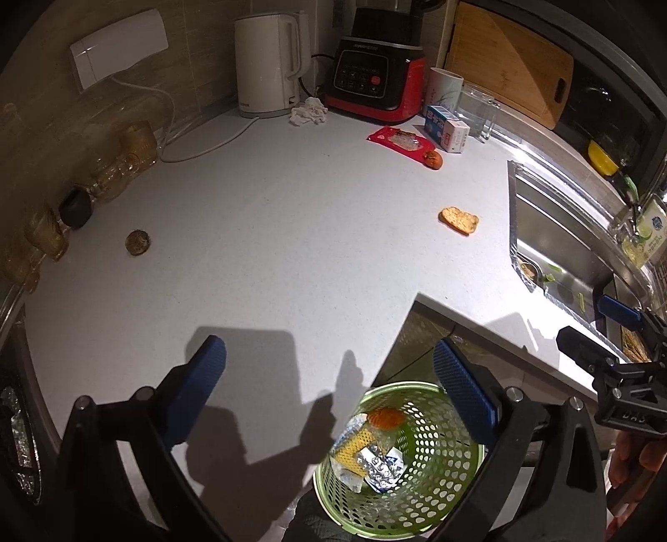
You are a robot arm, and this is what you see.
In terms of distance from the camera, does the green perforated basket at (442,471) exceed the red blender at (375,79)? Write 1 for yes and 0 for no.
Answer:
0
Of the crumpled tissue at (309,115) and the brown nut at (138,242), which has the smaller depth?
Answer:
the brown nut
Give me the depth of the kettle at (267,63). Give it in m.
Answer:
0.386 metres
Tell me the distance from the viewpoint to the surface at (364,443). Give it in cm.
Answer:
46.0 centimetres
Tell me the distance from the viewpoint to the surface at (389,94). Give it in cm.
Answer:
42.3 centimetres
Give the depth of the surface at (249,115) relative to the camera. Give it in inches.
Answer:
19.2 inches
